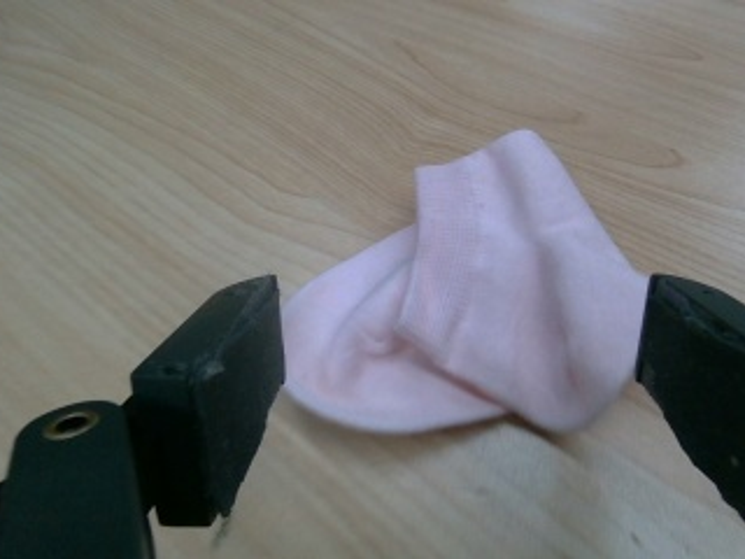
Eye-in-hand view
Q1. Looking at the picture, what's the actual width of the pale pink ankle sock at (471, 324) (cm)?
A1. 9.2

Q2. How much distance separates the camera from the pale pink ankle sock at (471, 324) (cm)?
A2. 14.4

